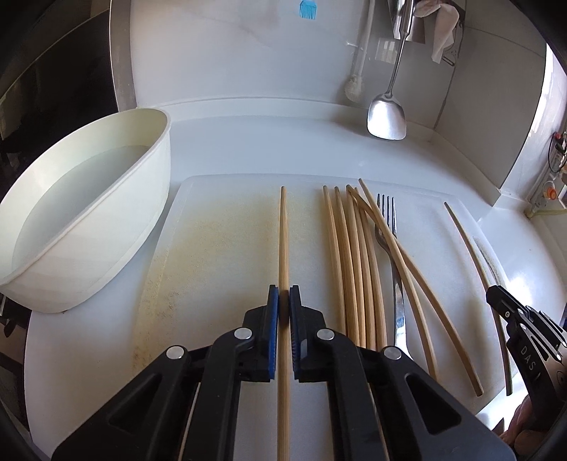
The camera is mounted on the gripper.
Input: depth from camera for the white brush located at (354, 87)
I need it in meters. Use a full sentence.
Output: From the lens, the white brush located at (354, 87) is about 0.36 meters away.
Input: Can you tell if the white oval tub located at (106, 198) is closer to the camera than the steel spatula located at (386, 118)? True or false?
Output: True.
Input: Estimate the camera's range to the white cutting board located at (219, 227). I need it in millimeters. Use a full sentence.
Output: The depth of the white cutting board located at (219, 227) is 176 millimeters.
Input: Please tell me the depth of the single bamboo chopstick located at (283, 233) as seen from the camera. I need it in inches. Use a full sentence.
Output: The z-distance from the camera to the single bamboo chopstick located at (283, 233) is 6 inches.
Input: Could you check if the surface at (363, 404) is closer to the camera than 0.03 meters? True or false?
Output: False.
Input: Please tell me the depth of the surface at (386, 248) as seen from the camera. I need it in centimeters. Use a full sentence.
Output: Measured from the camera, the surface at (386, 248) is 17 centimeters away.
